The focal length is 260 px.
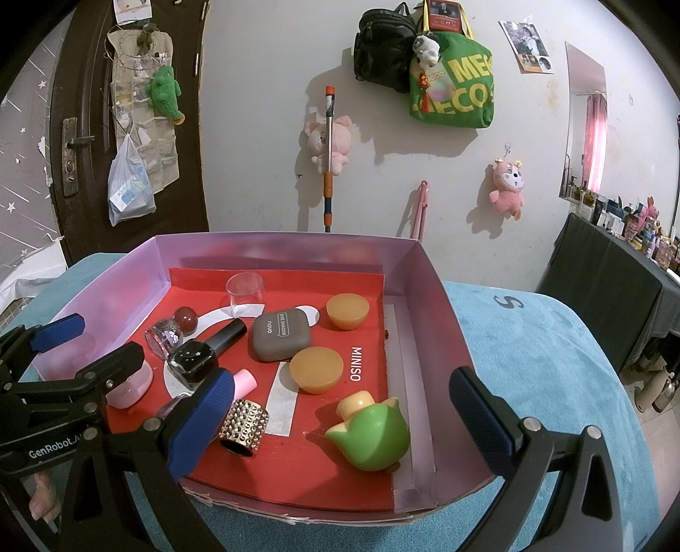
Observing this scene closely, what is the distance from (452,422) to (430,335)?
7.4 cm

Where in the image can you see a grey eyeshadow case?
(279, 336)

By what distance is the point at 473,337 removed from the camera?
9.00 inches

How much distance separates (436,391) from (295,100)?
1.159m

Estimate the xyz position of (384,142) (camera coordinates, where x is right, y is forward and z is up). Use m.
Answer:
(0.178, 0.917, 0.615)

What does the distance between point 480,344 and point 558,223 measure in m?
1.233

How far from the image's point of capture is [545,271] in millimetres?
1060

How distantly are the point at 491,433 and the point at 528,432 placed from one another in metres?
0.013

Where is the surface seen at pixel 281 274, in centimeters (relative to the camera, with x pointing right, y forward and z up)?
(-6.2, 26.6, 2.1)

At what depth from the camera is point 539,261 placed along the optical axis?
1.044 m

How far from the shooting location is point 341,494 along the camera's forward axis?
0.114 m

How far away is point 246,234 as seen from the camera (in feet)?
0.842

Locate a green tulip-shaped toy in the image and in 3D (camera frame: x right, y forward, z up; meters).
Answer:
(371, 433), at (0.015, 0.119, -0.071)

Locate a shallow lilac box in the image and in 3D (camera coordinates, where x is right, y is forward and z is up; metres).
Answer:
(272, 251), at (-0.071, 0.262, 0.045)

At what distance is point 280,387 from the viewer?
0.179 metres

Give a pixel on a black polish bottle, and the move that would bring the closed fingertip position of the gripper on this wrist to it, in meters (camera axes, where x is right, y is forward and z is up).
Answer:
(204, 355), offset (-0.105, 0.046, -0.010)

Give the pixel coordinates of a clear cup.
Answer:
(245,293)

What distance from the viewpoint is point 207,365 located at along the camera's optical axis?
0.570 feet

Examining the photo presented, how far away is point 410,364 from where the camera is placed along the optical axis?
20.0 cm

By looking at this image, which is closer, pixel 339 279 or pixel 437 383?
pixel 437 383

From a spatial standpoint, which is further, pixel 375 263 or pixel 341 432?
pixel 375 263

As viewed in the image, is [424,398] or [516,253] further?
[516,253]

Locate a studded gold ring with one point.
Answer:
(245, 427)
